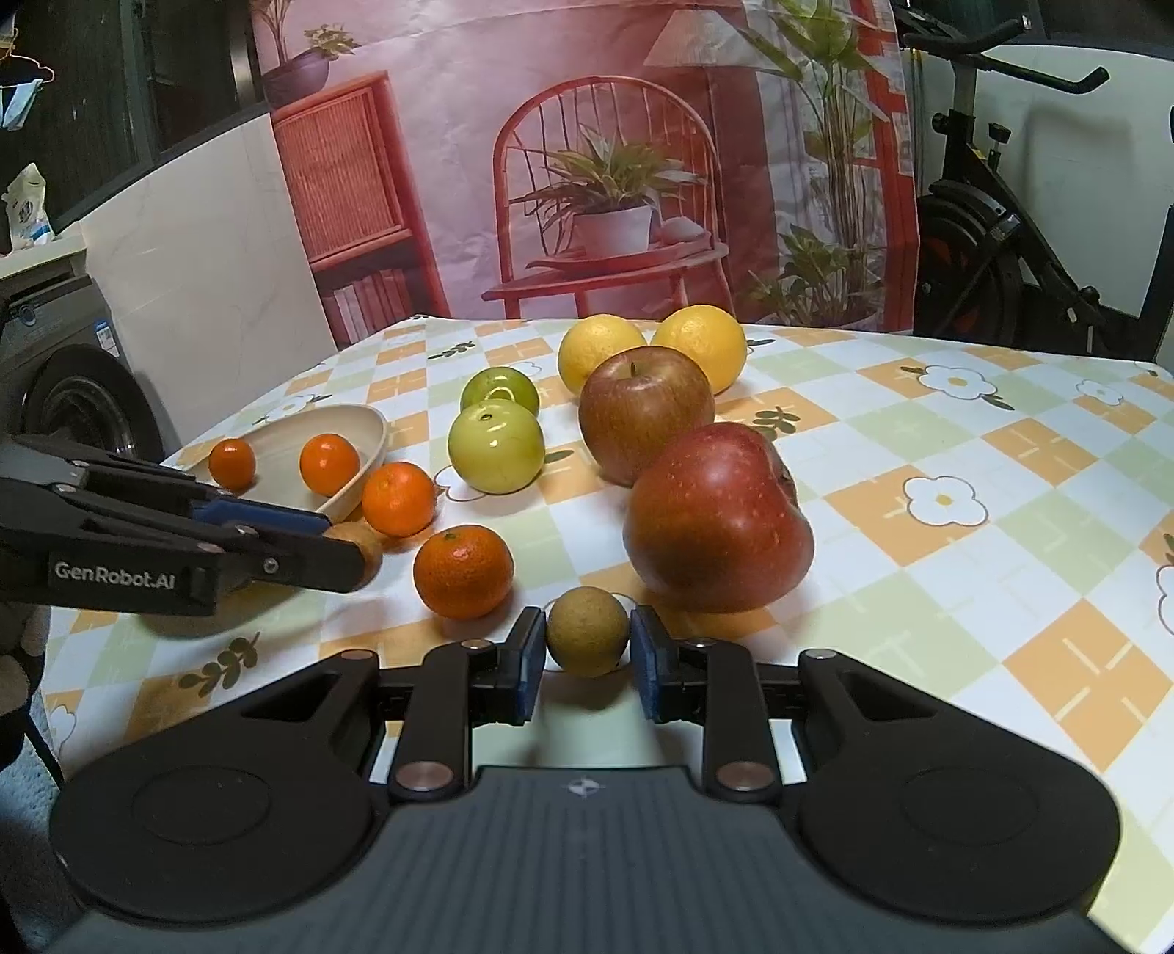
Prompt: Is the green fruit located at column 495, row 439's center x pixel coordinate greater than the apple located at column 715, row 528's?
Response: No.

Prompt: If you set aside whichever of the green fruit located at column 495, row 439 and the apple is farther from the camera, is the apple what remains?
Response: Yes.

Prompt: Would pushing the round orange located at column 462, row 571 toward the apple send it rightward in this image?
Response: Yes.

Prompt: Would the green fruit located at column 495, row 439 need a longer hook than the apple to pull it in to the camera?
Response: Yes.

